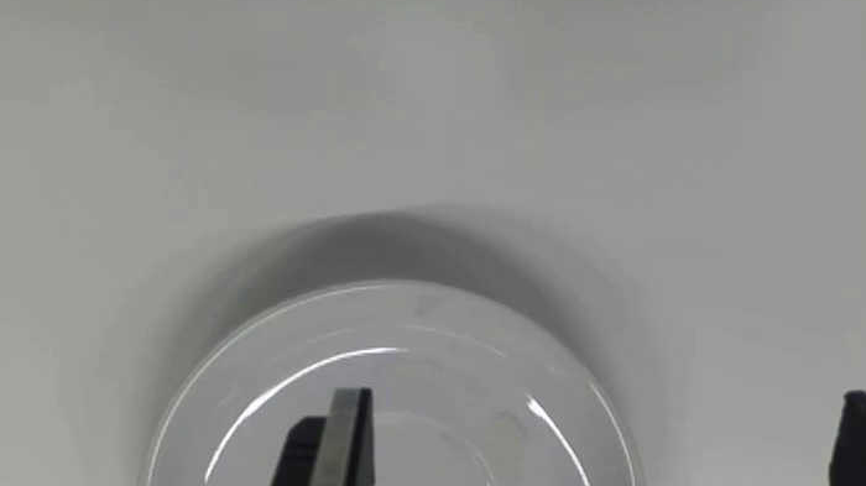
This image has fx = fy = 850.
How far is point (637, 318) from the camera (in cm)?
24.8
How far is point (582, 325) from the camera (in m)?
0.248
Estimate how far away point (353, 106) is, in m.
0.237
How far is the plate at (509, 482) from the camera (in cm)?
25.4
